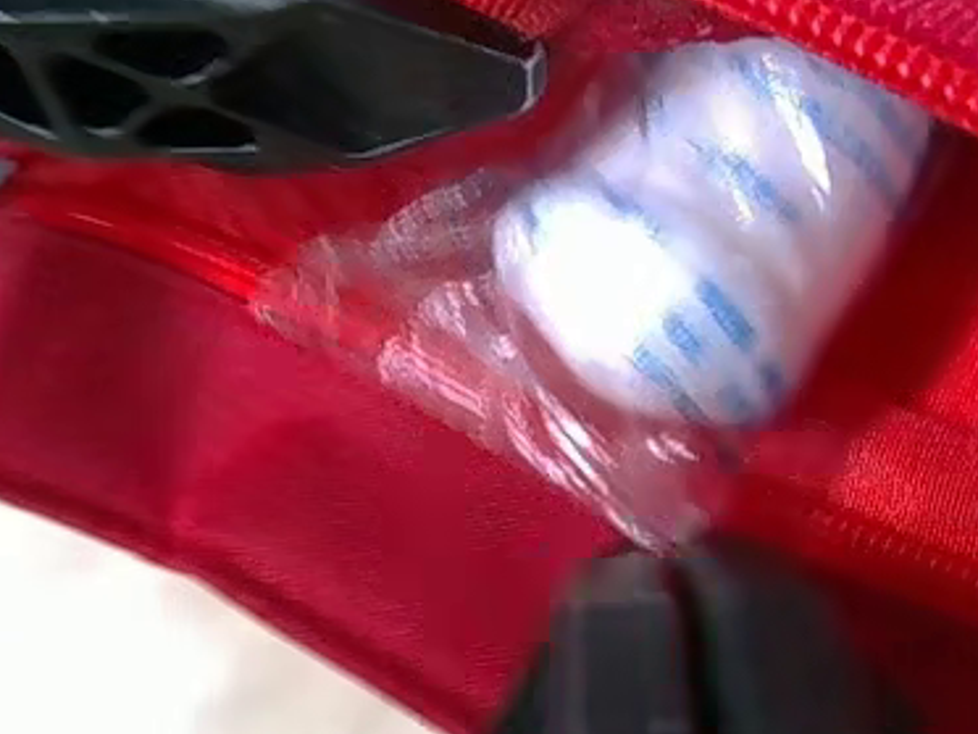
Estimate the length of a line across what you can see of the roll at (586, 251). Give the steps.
Real span ≈ 4.4 cm
Endpoints: (476, 437), (711, 42)
Span in the image = √((711 - 476)² + (437 - 42)²) = 460 px
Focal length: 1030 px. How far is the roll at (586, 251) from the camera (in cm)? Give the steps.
Distance = focal length · real span / span in the image = 1030 · 4.4 / 460 = 9.9 cm
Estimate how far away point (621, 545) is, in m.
0.098
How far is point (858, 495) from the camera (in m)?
0.100
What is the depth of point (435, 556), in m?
0.106
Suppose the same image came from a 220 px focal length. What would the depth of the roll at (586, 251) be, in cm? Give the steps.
Distance = focal length · real span / span in the image = 220 · 4.4 / 460 = 2.1 cm
